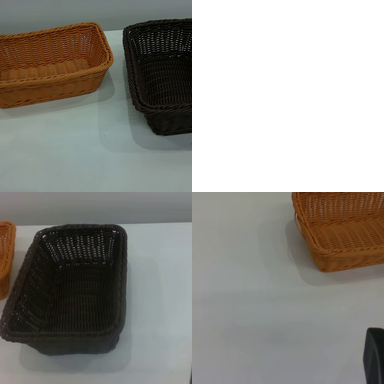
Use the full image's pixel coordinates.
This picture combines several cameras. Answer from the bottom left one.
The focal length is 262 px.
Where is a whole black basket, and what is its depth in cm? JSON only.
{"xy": [71, 291], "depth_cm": 54.7}
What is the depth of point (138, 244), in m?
0.649
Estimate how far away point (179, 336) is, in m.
0.471
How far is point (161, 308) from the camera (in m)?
0.515
